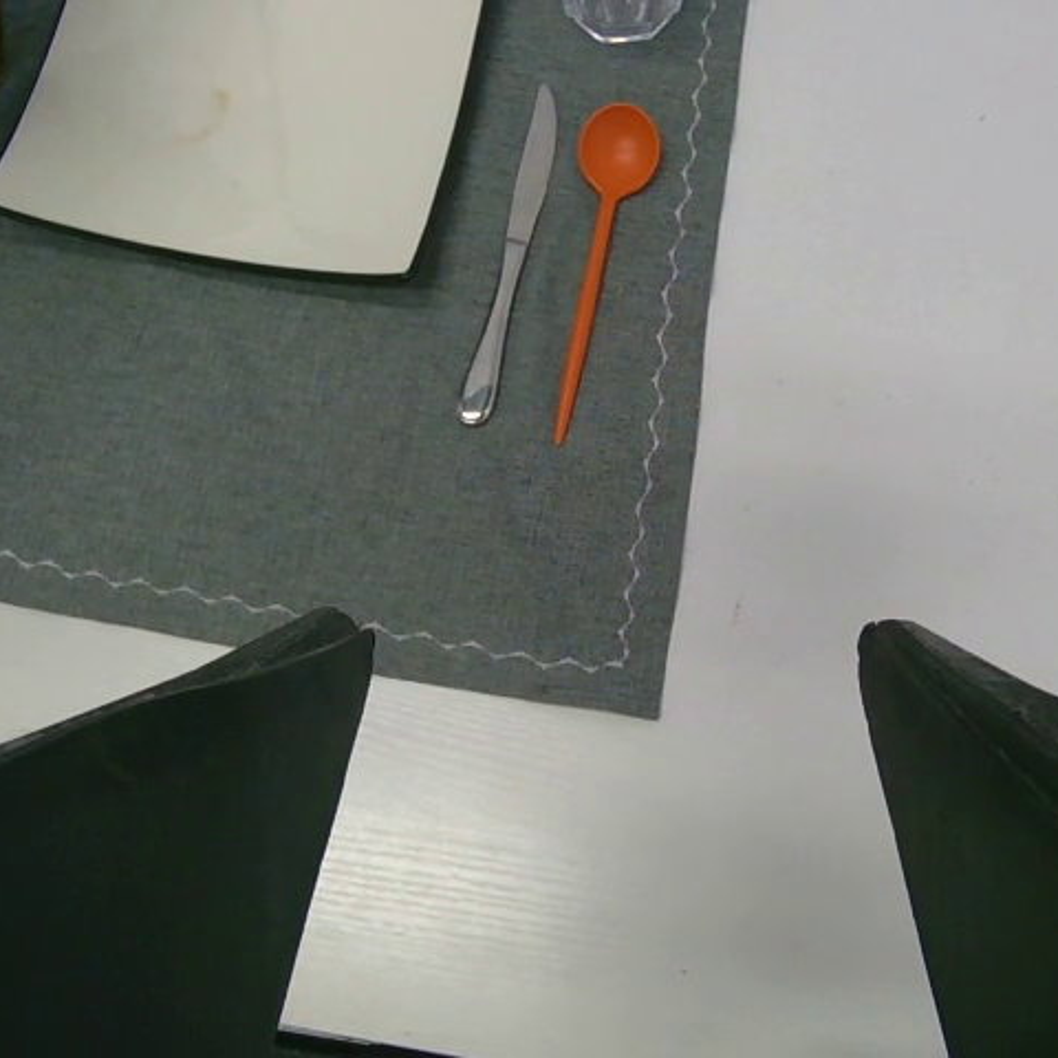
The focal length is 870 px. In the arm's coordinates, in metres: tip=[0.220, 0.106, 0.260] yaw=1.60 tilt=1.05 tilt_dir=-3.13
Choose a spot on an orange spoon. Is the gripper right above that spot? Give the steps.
Orange spoon: pixel (618, 137)
Going straight down, the gripper lands at: (605, 660)
Gap right in the image ≈ 0.006 m
Gap up in the image ≈ 0.261 m
Image right, in the arm's axes = (cos(yaw), sin(yaw)) = (cos(1.60), sin(1.60)) = (-0.029, 1.000)
Image up, in the arm's axes = (-sin(yaw), cos(yaw)) = (-1.000, -0.029)
Move = gap right · image right + gap up · image up = 0.006 · (-0.029, 1.000) + 0.261 · (-1.000, -0.029) = (-0.261, -0.002) m
Target = tip + move = (0.220, 0.106) + (-0.261, -0.002) = (-0.041, 0.104) m
Length of the move = √((-0.261)² + (-0.002)²) = 0.261 m
Lined up (within 0.02 m)? 0.261 ≥ 0.02, so no
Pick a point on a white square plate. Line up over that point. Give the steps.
White square plate: pixel (270, 133)
Going straight down, the gripper lands at: (605, 660)
Gap right in the image ≈ -0.171 m
Gap up in the image ≈ 0.263 m
Image right, in the arm's axes = (cos(yaw), sin(yaw)) = (cos(1.60), sin(1.60)) = (-0.029, 1.000)
Image up, in the arm's axes = (-sin(yaw), cos(yaw)) = (-1.000, -0.029)
Move = gap right · image right + gap up · image up = -0.171 · (-0.029, 1.000) + 0.263 · (-1.000, -0.029) = (-0.258, -0.179) m
Target = tip + move = (0.220, 0.106) + (-0.258, -0.179) = (-0.038, -0.073) m
Length of the move = √((-0.258)² + (-0.179)²) = 0.314 m
Lined up before the move (within 0.02 m)? 0.314 ≥ 0.02, so no
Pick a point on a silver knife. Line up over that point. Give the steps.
Silver knife: pixel (534, 170)
Going straight down, the gripper lands at: (605, 660)
Gap right in the image ≈ -0.038 m
Gap up in the image ≈ 0.248 m
Image right, in the arm's axes = (cos(yaw), sin(yaw)) = (cos(1.60), sin(1.60)) = (-0.029, 1.000)
Image up, in the arm's axes = (-sin(yaw), cos(yaw)) = (-1.000, -0.029)
Move = gap right · image right + gap up · image up = -0.038 · (-0.029, 1.000) + 0.248 · (-1.000, -0.029) = (-0.247, -0.045) m
Target = tip + move = (0.220, 0.106) + (-0.247, -0.045) = (-0.027, 0.061) m
Length of the move = √((-0.247)² + (-0.045)²) = 0.251 m
Lined up before the move (within 0.02 m)? 0.251 ≥ 0.02, so no
